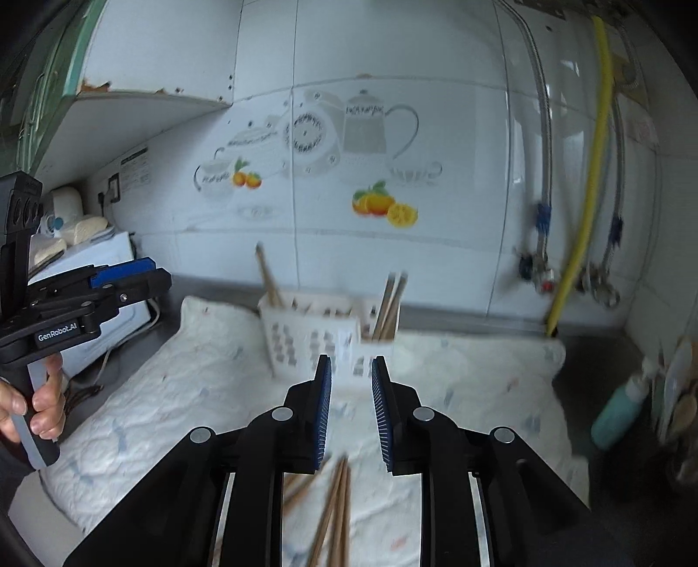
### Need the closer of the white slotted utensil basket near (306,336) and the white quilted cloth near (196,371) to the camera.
white slotted utensil basket

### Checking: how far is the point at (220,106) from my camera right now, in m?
0.349

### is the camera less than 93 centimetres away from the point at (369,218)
Yes

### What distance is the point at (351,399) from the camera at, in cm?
38.9

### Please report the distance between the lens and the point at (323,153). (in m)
0.368

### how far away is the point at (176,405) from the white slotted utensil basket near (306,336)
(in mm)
255

